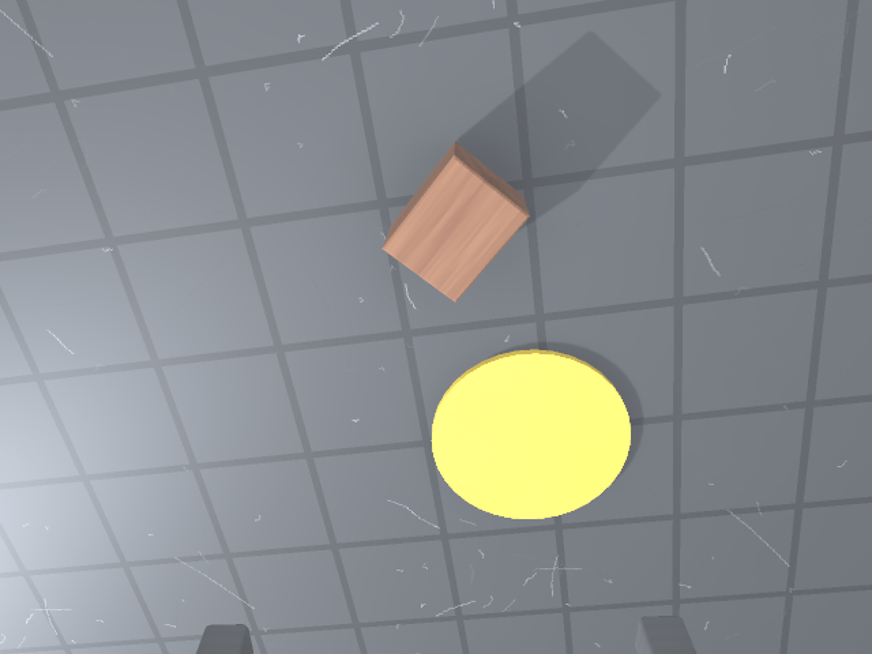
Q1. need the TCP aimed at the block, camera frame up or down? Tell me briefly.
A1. Go up.

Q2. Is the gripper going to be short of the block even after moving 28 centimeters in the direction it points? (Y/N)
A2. N

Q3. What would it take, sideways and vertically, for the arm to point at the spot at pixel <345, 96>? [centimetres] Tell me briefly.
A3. Move 3.4 centimeters to the left and 7.6 centimeters up.

